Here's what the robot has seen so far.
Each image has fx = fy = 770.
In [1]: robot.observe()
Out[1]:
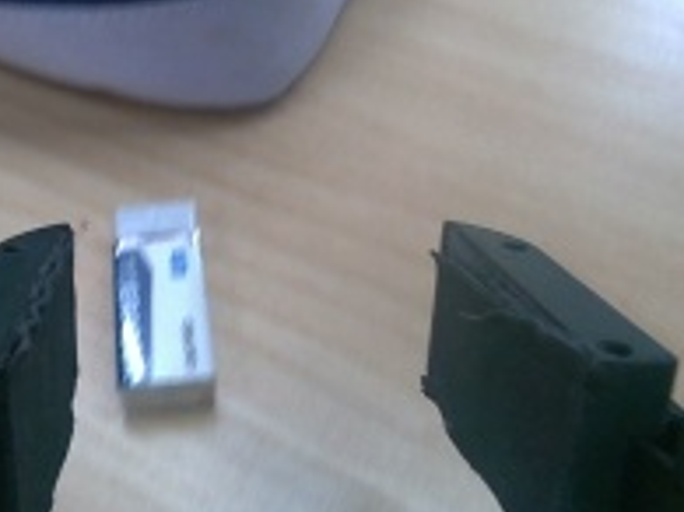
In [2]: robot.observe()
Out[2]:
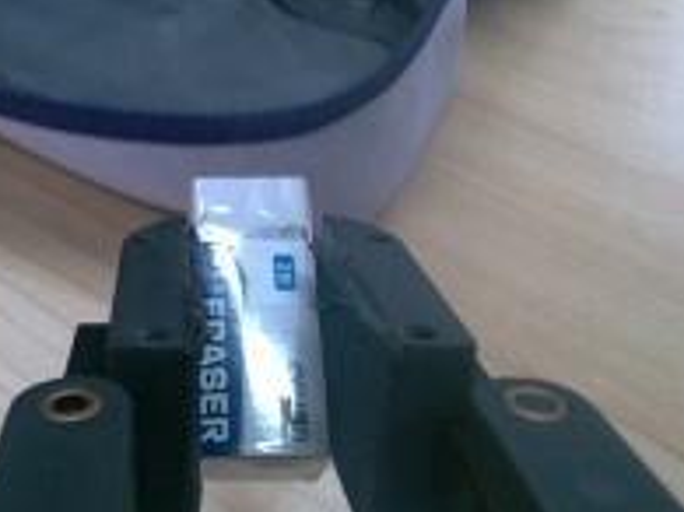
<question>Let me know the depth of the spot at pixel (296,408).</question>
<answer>9.0 cm</answer>
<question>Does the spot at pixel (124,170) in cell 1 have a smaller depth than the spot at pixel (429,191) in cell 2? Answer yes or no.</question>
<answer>yes</answer>
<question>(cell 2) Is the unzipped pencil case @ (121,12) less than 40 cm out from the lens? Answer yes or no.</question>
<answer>yes</answer>
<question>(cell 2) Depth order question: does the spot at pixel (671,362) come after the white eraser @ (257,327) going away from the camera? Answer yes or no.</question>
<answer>yes</answer>
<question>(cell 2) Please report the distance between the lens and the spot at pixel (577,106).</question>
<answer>23.2 cm</answer>
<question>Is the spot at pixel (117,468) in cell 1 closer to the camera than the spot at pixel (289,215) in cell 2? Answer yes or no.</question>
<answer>no</answer>
